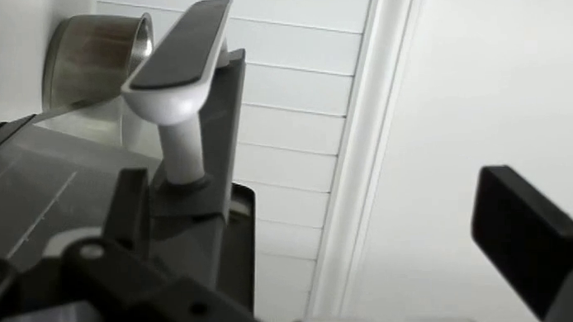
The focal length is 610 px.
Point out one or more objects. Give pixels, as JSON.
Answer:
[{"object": "handle", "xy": [181, 51]}]

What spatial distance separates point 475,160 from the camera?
126.2cm

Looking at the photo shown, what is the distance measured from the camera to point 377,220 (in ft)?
4.33

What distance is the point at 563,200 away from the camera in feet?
4.29

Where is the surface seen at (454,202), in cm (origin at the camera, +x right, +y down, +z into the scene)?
(33.5, 8.2, 130.6)

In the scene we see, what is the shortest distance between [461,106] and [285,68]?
343mm

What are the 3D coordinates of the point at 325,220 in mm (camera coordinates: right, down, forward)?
(78, 124, 1304)

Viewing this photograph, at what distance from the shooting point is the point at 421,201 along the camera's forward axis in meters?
1.30

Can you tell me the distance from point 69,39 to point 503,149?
0.95 m

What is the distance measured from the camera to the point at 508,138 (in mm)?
1240

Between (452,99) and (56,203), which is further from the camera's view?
(452,99)

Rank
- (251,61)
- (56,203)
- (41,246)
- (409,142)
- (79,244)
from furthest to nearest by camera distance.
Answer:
(409,142) > (251,61) > (56,203) > (41,246) > (79,244)

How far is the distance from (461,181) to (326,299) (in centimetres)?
38.8

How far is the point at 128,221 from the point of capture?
12.5 cm

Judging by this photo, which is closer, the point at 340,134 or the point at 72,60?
the point at 72,60

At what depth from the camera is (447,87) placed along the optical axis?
1189 mm

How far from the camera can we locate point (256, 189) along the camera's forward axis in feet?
4.18

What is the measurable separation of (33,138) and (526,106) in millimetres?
1024
